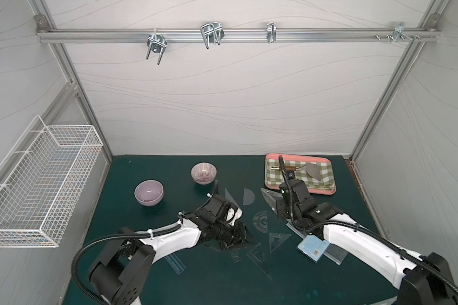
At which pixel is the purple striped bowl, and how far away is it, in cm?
(203, 173), 115.5 cm
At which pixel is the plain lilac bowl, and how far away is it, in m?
(148, 192), 1.073 m
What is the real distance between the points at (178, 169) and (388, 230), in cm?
90.9
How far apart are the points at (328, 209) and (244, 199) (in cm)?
49.5
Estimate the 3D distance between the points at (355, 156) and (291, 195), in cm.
76.8
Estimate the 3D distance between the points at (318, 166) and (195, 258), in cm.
69.9
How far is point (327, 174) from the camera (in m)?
1.15
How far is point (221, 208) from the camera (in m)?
0.72
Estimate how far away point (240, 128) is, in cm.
114.1
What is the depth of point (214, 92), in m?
1.00
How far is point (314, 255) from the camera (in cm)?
91.5
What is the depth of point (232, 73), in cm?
94.3
